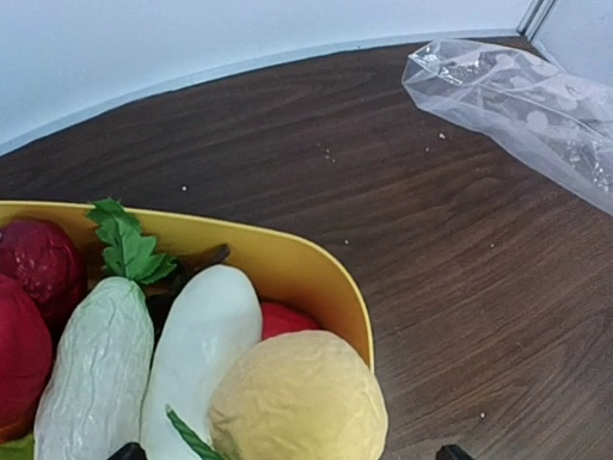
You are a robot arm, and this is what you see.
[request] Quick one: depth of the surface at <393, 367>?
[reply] approximately 30cm
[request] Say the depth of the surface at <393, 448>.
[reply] approximately 27cm
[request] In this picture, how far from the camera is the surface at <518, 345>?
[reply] approximately 32cm
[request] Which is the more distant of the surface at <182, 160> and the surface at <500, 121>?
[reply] the surface at <500, 121>
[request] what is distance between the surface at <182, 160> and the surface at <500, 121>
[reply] approximately 38cm
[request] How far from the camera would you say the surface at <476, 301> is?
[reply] approximately 34cm
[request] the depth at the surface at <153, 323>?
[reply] approximately 21cm
